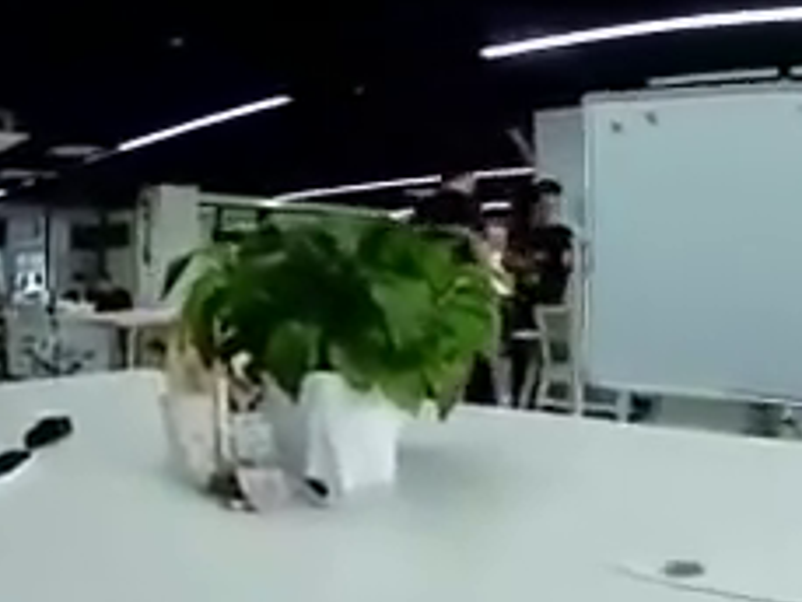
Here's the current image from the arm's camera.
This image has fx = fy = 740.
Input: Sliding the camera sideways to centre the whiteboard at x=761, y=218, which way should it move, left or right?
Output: right
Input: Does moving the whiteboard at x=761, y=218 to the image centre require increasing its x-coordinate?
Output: no
